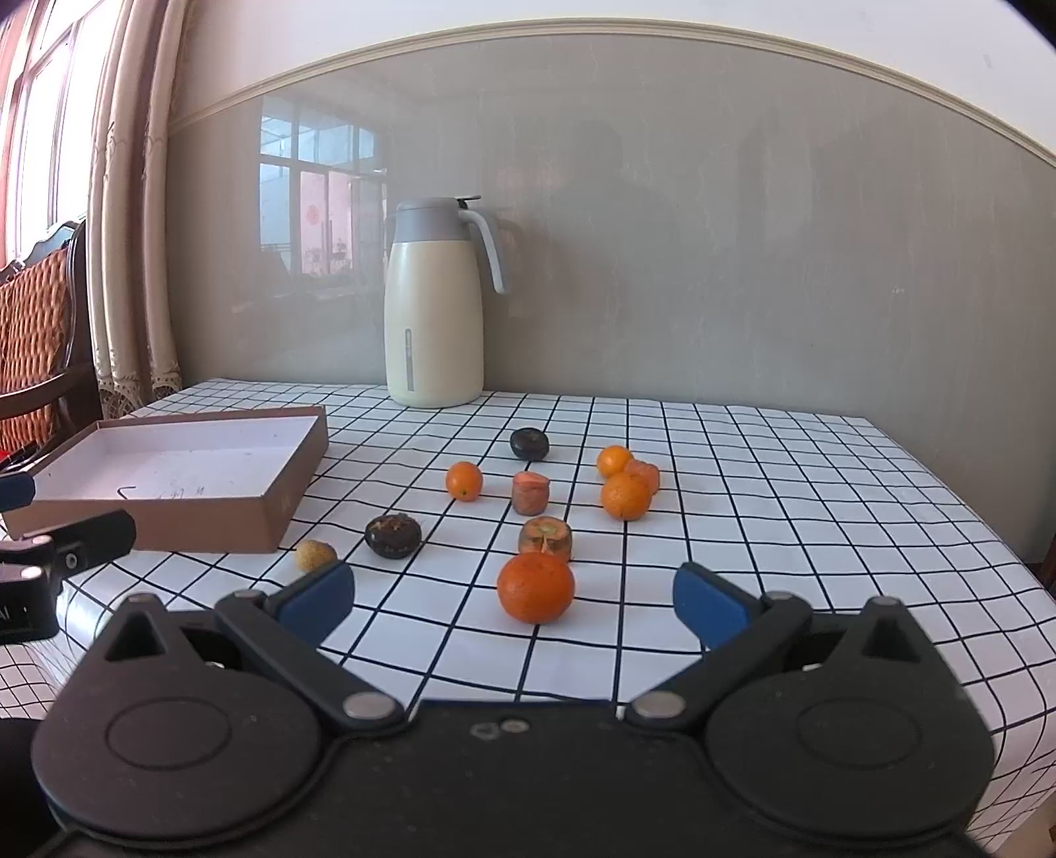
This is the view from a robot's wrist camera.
Carrying the empty brown box at column 198, row 475 to the dark fruit at column 393, row 534 means a horizontal move to the right in the frame.
If the robot picked up the big orange at column 534, row 586, it would carry it to the empty brown box at column 198, row 475 by moving it to the left in the frame.
Vertical direction in the photo, the empty brown box at column 198, row 475 to the cream thermos jug at column 432, row 316: up.
the on-screen vertical direction for getting the cream thermos jug at column 432, row 316 to the big orange at column 534, row 586 is down
Along the camera's depth axis, the big orange at column 534, row 586 relative to the empty brown box at column 198, row 475 is closer.
Since the cream thermos jug at column 432, row 316 won't move, the empty brown box at column 198, row 475 must go to the right in the image to meet it.
The depth of the big orange at column 534, row 586 relative to the cream thermos jug at column 432, row 316, from the camera's perspective: closer.
